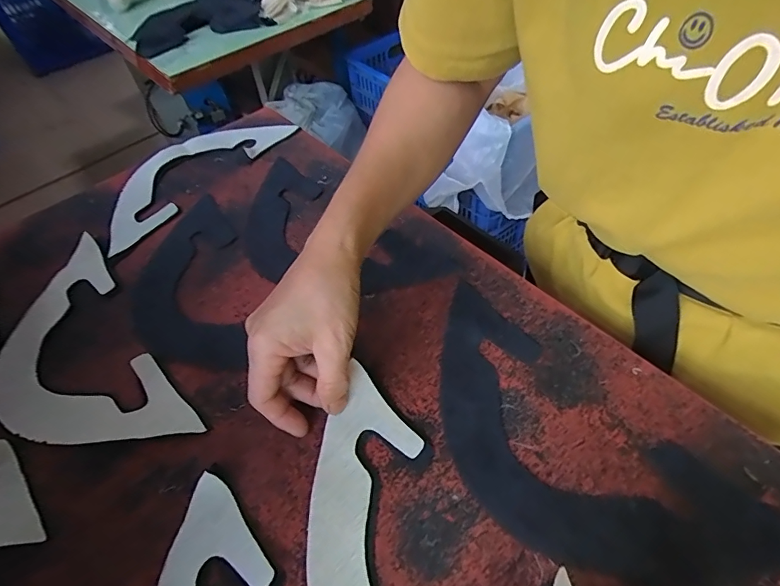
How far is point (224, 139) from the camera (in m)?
0.514
